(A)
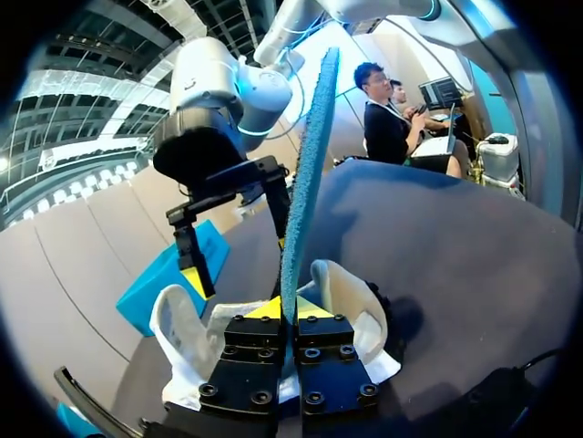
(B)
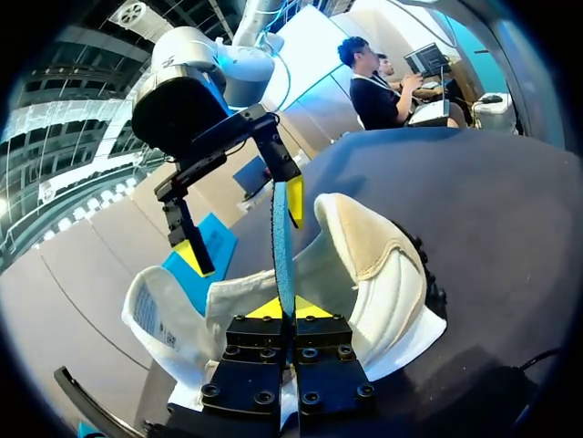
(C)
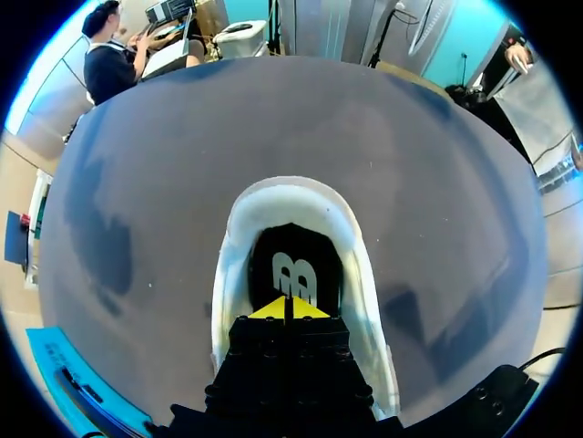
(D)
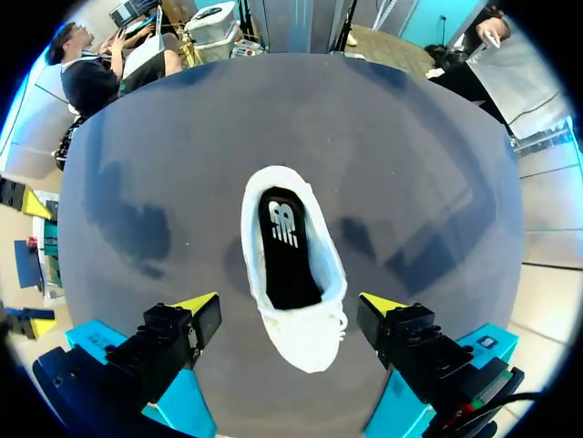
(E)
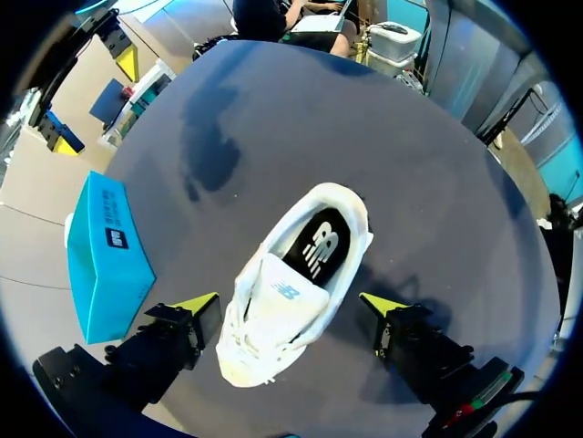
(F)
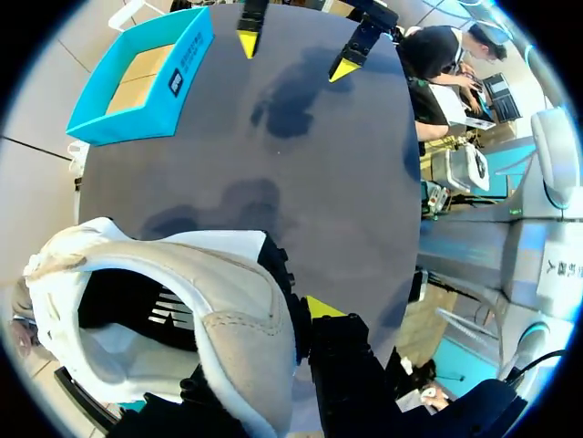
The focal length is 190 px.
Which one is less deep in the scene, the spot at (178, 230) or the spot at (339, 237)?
The spot at (178, 230).

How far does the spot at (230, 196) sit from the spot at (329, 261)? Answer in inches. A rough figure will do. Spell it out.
Ten inches.

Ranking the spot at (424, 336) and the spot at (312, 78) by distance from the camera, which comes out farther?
The spot at (424, 336).

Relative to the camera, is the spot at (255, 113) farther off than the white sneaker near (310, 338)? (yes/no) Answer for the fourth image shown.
Yes.

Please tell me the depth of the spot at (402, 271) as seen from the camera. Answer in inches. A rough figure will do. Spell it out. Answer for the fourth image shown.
Eleven inches.

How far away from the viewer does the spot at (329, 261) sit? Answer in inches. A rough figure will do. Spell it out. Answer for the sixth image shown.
Sixteen inches.

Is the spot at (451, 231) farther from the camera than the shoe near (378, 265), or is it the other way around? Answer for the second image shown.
The spot at (451, 231).

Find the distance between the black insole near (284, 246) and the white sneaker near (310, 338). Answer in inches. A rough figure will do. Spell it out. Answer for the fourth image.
Five inches.

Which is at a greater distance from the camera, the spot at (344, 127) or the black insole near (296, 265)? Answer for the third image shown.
The spot at (344, 127).

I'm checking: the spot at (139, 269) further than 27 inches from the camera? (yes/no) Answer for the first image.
Yes.

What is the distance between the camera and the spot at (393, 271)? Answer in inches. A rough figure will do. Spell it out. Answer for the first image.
Nine inches.

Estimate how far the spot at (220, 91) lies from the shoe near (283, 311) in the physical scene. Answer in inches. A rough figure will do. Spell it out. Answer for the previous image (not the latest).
Twenty inches.

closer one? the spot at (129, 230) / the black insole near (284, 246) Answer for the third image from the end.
The black insole near (284, 246).

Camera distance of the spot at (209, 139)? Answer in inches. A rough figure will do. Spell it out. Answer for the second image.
Six inches.

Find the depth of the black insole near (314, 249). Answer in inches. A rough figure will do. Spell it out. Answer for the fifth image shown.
Eight inches.

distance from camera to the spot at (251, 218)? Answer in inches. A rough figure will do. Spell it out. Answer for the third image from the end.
Eight inches.

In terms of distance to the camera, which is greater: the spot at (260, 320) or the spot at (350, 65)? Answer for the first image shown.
The spot at (350, 65).

